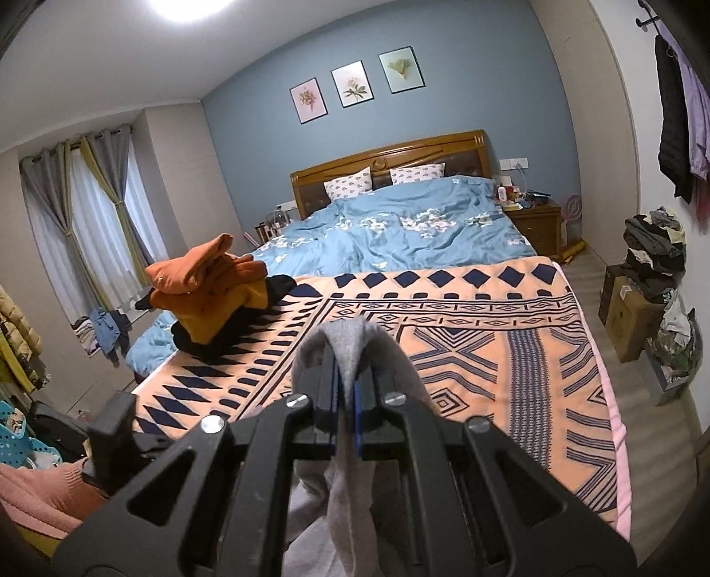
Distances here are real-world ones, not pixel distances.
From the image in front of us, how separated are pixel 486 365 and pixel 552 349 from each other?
115mm

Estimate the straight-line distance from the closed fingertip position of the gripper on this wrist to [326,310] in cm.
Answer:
49.0

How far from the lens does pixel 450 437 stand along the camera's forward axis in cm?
6.5

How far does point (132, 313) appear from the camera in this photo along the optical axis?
202.5 cm

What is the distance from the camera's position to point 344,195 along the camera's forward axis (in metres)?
2.186

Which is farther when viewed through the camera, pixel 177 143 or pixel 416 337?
pixel 177 143

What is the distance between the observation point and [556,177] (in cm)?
165.5

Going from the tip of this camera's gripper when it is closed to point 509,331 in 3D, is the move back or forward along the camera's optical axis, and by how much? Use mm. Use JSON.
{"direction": "forward", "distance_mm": 260}

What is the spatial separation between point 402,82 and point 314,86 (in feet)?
2.678

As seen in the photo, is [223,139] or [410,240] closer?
[410,240]

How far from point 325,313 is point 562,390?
0.492 metres

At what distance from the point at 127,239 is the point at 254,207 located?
1511mm

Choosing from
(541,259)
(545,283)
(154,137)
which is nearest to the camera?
(545,283)

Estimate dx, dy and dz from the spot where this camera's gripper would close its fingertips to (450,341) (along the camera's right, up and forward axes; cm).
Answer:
(17.5, -6.9, 29.0)

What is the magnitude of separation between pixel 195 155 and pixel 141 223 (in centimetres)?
97.2

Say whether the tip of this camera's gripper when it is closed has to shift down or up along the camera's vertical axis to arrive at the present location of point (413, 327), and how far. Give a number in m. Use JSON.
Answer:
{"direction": "down", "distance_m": 0.053}

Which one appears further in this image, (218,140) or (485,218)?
(218,140)

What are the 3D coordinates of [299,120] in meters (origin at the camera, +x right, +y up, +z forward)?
(-0.423, 1.520, 2.289)

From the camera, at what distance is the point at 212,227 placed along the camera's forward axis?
2784mm

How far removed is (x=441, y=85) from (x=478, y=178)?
89.5 centimetres

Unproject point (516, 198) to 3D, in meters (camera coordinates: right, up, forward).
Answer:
(1.344, 0.624, 1.755)

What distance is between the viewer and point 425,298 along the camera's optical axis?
0.552 metres

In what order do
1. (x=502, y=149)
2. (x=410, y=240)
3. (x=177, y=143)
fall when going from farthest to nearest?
(x=177, y=143), (x=502, y=149), (x=410, y=240)

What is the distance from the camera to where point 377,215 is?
1515mm

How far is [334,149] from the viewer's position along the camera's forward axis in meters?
2.320

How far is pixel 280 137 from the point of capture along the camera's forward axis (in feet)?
8.017

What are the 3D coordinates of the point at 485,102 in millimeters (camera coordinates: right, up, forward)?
(1133, 1409, 1634)
